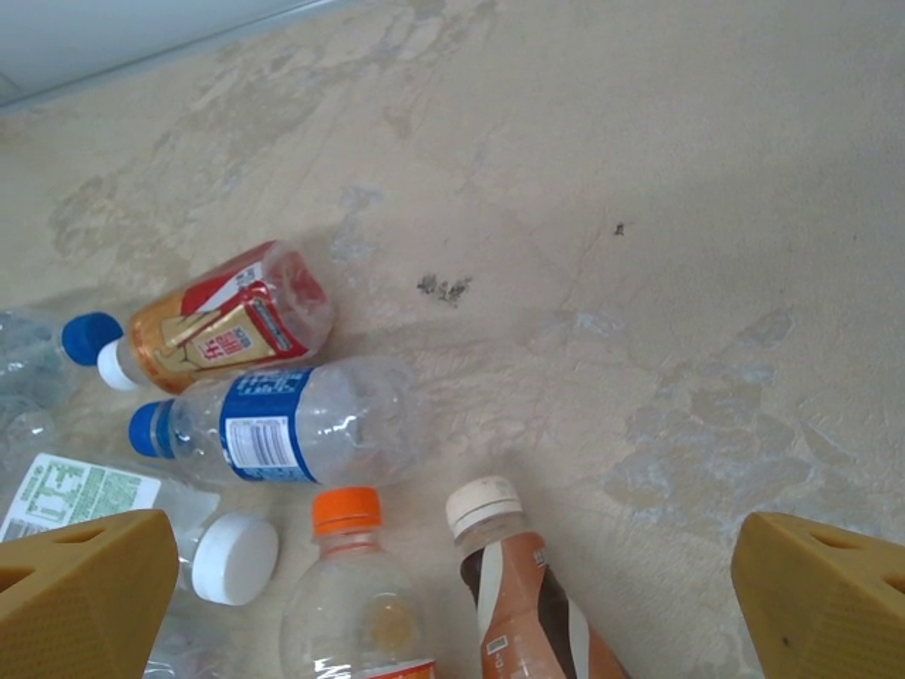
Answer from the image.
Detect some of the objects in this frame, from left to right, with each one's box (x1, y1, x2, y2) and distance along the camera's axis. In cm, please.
1. clear bottle blue cap: [61, 313, 123, 366]; 33.4 cm
2. clear bottle white cap: [98, 338, 141, 392]; 31.5 cm
3. red and orange bottle: [98, 240, 334, 393]; 27.3 cm
4. clear bottle blue cap: [129, 399, 174, 458]; 28.2 cm
5. clear bottle white cap: [191, 513, 279, 605]; 25.1 cm
6. clear bottle orange cap: [311, 487, 382, 536]; 23.7 cm
7. clear bottle white cap: [445, 477, 522, 538]; 23.3 cm
8. brown plastic bottle: [447, 477, 629, 679]; 19.7 cm

